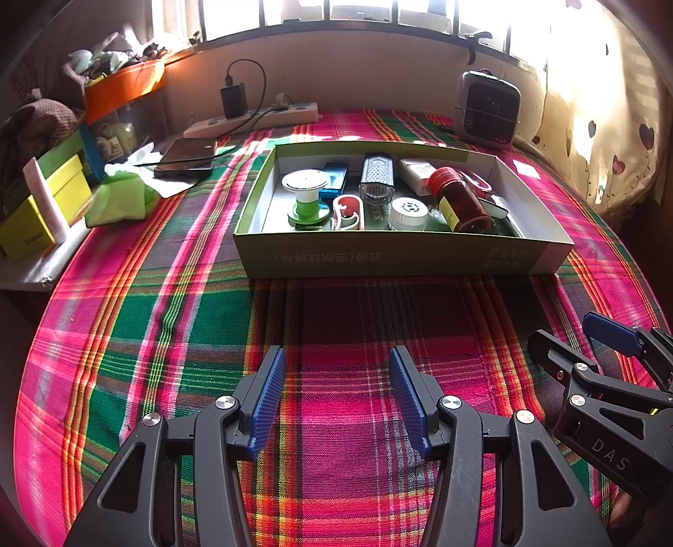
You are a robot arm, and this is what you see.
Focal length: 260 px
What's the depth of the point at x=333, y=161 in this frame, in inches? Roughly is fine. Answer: 9 inches.
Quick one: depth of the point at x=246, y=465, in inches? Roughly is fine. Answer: 4 inches.
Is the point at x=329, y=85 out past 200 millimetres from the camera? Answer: Yes.
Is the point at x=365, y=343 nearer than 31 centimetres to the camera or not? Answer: Yes.
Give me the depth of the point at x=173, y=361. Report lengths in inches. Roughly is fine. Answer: 5 inches.
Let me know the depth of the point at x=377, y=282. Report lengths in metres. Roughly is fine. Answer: 0.16 metres.
